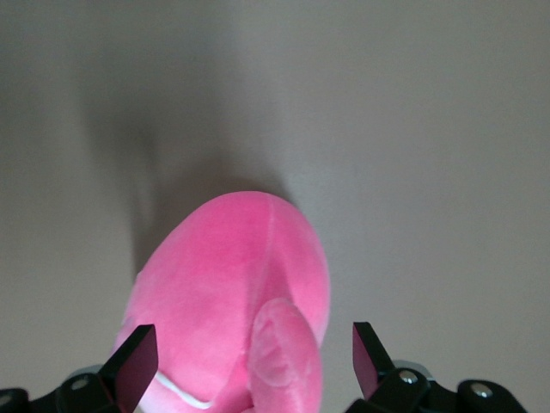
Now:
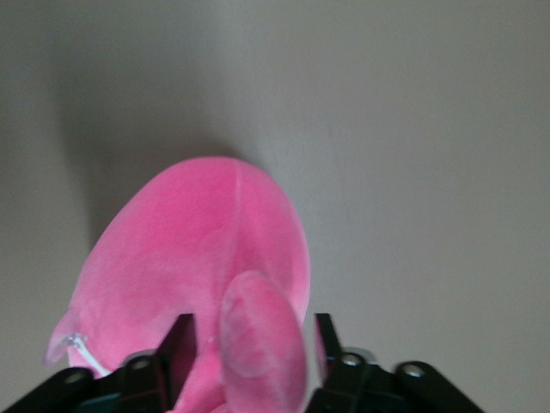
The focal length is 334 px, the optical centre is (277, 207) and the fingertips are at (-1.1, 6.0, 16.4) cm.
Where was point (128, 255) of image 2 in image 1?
[177, 275]
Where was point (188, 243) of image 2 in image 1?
[228, 269]
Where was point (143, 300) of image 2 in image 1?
[188, 315]
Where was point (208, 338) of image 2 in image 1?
[240, 351]
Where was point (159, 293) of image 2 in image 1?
[202, 310]
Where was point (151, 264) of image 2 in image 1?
[197, 285]
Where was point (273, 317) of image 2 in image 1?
[297, 339]
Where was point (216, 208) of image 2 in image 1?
[251, 240]
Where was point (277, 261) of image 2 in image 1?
[301, 289]
